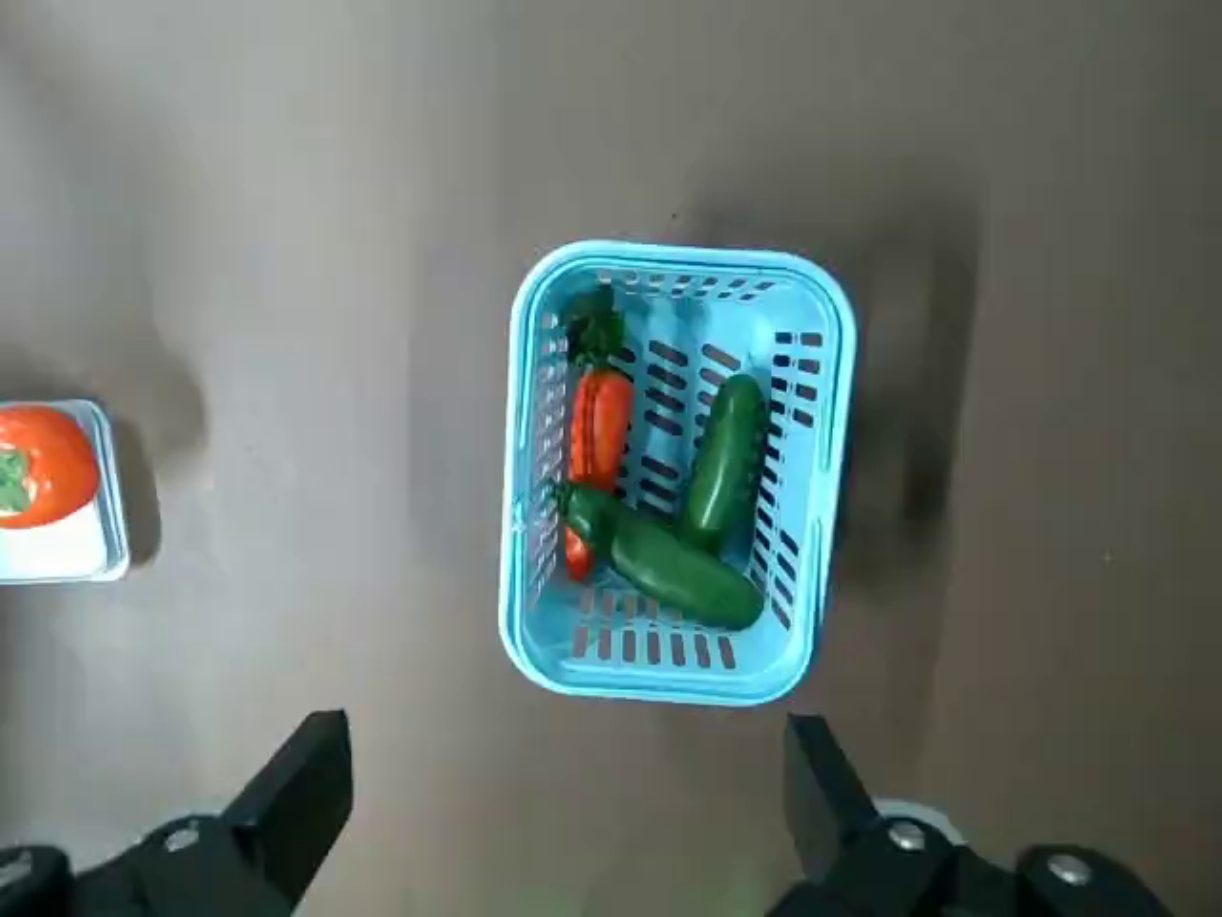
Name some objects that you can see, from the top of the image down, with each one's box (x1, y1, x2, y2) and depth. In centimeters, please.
1. blue plastic basket: [500, 241, 855, 705], 56.7 cm
2. green cucumber: [676, 373, 768, 554], 54.5 cm
3. white plastic tray: [0, 399, 130, 585], 57.6 cm
4. red tomato: [0, 405, 99, 529], 50.6 cm
5. green cucumber: [558, 483, 764, 630], 52.5 cm

